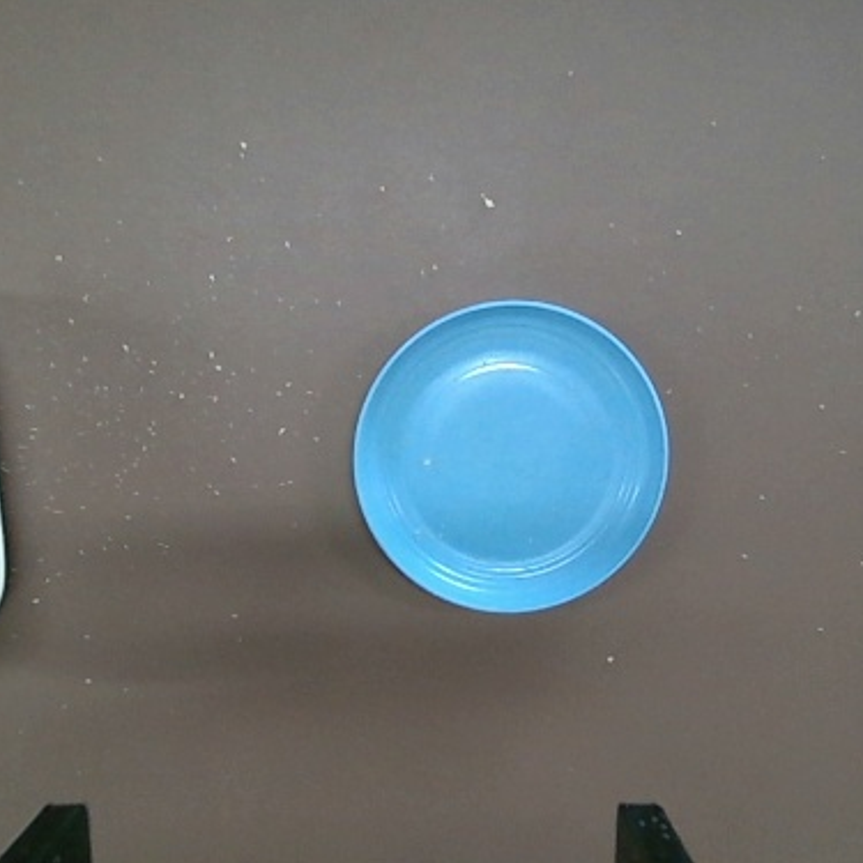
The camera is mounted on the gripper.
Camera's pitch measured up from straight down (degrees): 7
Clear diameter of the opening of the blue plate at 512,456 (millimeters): 185
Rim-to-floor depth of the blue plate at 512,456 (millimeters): 16
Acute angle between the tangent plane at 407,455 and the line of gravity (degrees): 83
